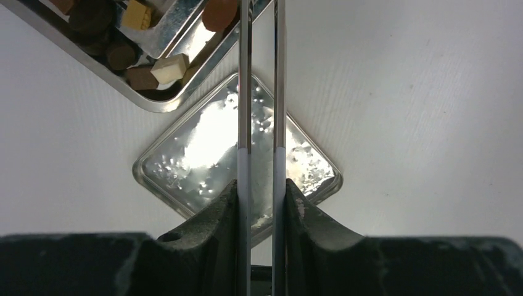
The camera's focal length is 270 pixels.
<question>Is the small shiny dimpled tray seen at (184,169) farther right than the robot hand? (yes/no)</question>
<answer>no</answer>
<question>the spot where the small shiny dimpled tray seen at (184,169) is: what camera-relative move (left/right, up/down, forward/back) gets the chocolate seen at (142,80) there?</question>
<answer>0.8 inches right, 3.4 inches down, 2.5 inches forward</answer>
